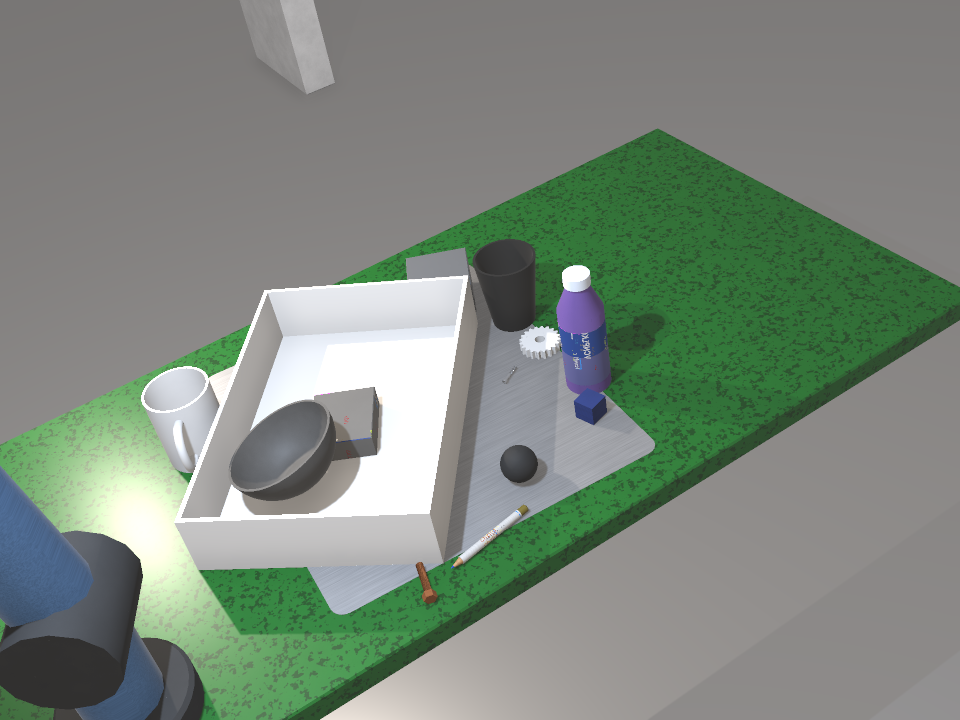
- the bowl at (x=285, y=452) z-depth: 1.21 metres.
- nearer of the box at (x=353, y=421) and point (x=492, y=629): The box at (x=353, y=421).
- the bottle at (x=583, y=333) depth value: 1.18 metres.
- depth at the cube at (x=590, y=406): 1.19 metres.
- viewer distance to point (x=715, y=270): 1.38 metres.
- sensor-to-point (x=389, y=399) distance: 1.29 metres.
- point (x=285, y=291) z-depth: 1.36 metres.
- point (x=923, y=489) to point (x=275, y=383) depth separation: 0.65 metres.
